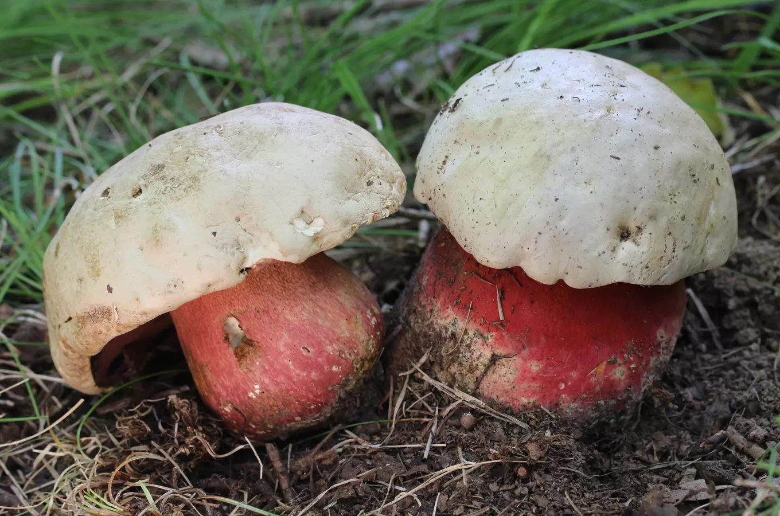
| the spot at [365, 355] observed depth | 35.8 cm |
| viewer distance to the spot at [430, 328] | 36.5 cm |
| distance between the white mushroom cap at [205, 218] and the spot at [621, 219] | 14.8 cm |
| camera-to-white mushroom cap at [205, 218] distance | 29.6 cm |
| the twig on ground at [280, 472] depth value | 34.4 cm |
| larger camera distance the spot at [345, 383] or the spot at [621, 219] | The spot at [345, 383] |
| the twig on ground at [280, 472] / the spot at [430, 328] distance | 8.8 cm |
